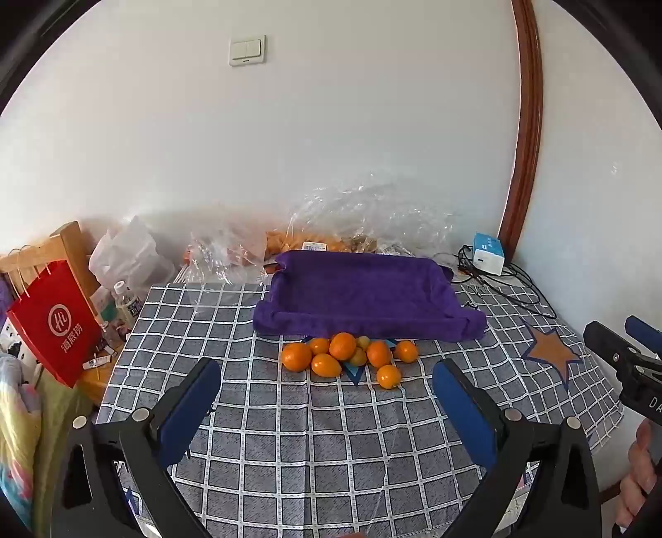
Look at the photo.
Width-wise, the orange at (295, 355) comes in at 1.7 inches.
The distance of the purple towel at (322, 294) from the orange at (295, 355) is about 6.9 inches.
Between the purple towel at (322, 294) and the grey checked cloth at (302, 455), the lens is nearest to the grey checked cloth.
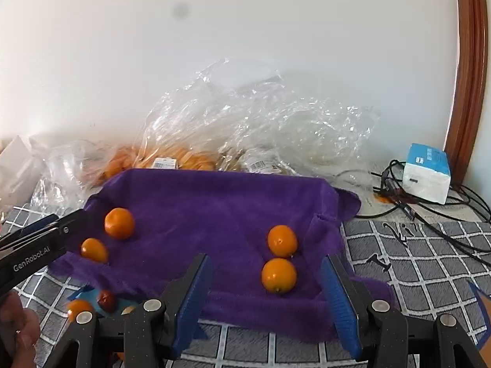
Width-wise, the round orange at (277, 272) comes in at 1.3 inches.
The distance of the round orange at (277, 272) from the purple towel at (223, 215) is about 5.3 inches.
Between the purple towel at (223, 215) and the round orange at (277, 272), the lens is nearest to the round orange.
